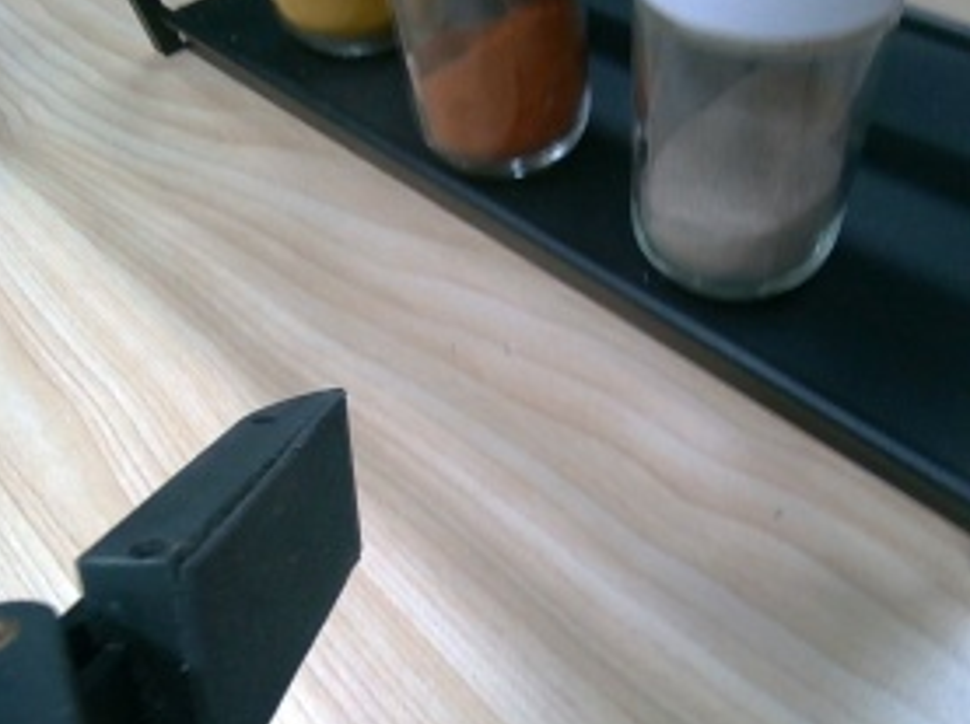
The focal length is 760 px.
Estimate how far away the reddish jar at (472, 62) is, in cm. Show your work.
Physical size ≈ 5.4 cm
Endpoints: (407, 62), (586, 62)
Apparent size = 586 − 407 = 179 px
Distance = focal length × physical size / apparent size = 760 × 5.4 / 179 = 22.9 cm
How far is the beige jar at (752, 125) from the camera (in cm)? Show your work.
Physical size ≈ 5.3 cm
Endpoints: (635, 125), (859, 125)
Apparent size = 859 − 635 = 224 px
Distance = focal length × physical size / apparent size = 760 × 5.3 / 224 = 18.0 cm
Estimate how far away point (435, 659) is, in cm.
17.5
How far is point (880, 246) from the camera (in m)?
0.231
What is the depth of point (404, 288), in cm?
24.7
